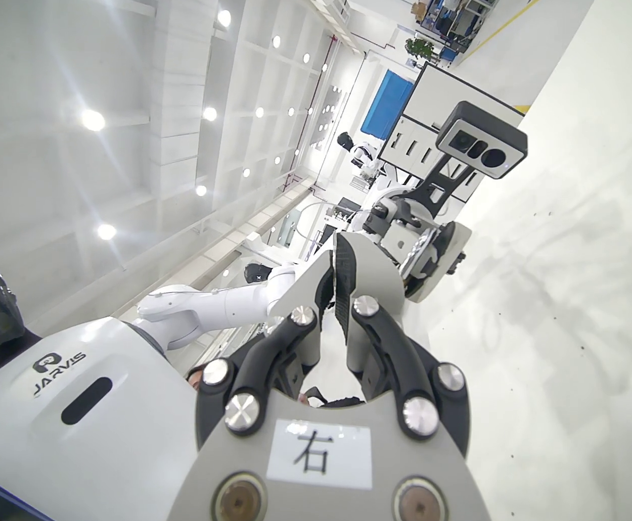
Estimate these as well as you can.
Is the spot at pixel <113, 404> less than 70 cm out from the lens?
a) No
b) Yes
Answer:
b
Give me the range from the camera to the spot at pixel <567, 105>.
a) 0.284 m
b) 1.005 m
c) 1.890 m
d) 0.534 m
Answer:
a
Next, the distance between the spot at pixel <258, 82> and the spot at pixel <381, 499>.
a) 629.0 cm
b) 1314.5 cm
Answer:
a
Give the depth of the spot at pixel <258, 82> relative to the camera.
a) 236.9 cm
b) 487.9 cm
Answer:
b
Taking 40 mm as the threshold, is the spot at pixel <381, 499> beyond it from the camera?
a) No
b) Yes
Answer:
b
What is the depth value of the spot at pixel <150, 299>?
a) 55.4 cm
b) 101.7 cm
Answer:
a
